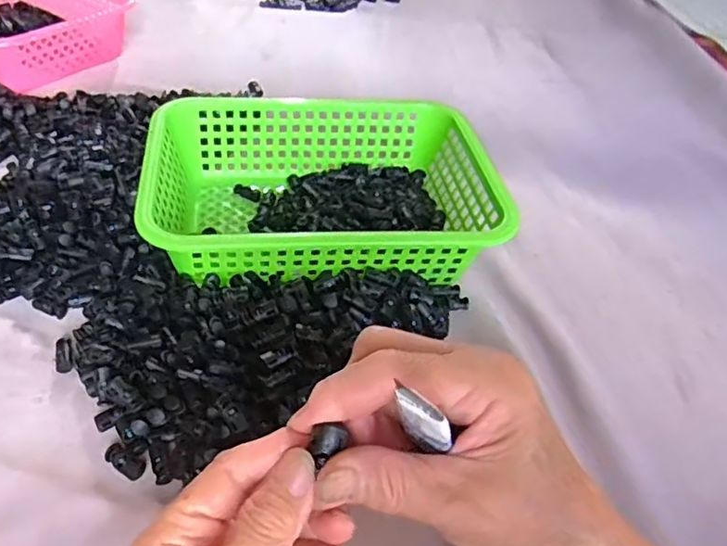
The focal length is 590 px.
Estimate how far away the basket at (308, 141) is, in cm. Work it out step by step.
Endpoints: (135, 204), (519, 212)
Physical size ≈ 34.9 cm
Size in pixels = √((519 − 135)² + (212 − 204)²) = 384 px
Depth = focal length × physical size ÷ size in pixels = 590 × 34.9 ÷ 384 = 53.6 cm
